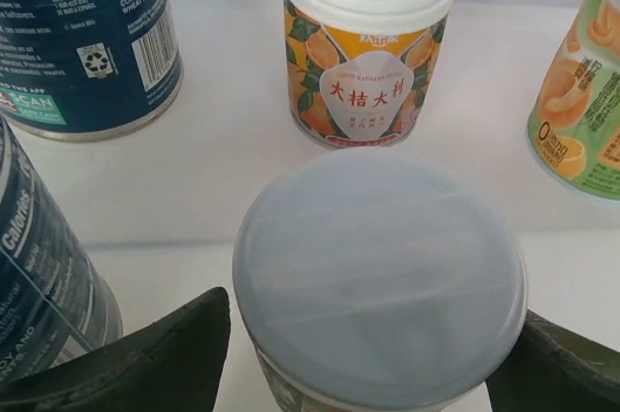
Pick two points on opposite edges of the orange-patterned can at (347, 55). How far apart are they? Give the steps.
True span ~ 6.2 cm
Edge pixels: (286, 55), (437, 55)
Apparent span = 437 - 286 = 151 px
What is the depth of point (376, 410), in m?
0.086
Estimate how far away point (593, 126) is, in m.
0.184
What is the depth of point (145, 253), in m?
0.173
